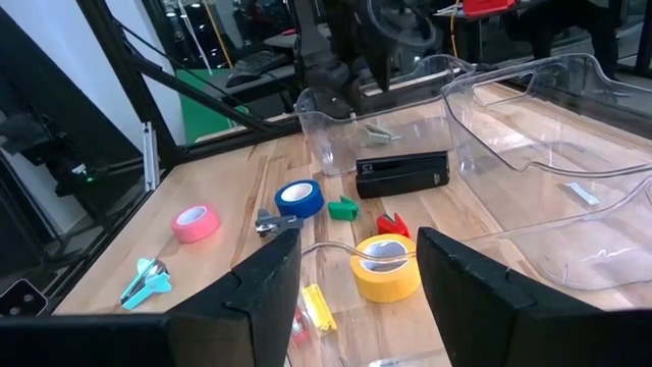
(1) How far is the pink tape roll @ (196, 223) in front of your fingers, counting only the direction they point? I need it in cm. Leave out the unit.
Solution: 29.1
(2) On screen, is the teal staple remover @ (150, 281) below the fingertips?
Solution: Yes
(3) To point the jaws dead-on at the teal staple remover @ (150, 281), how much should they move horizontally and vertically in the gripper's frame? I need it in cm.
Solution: 20.9 to the left, 16.8 down
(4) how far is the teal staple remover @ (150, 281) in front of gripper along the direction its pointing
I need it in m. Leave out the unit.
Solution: 0.200
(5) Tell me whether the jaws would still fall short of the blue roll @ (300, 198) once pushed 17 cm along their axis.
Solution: Yes
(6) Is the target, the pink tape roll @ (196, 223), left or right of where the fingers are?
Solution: left
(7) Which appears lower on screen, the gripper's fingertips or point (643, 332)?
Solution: Point (643, 332)
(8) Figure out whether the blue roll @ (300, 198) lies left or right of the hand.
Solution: left
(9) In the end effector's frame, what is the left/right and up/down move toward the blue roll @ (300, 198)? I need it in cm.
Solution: 5.4 to the left, 11.4 down
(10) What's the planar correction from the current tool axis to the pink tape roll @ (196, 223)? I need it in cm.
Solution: 19.1 to the left, 14.4 down
